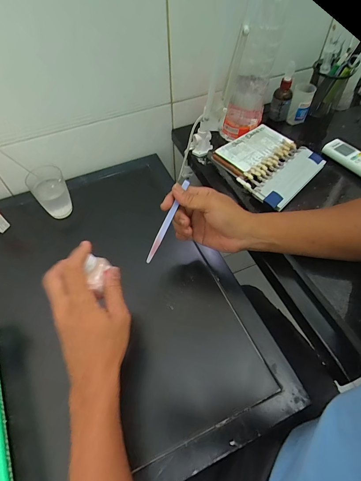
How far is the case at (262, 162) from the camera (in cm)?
55.9
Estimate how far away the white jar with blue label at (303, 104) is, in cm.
66.4
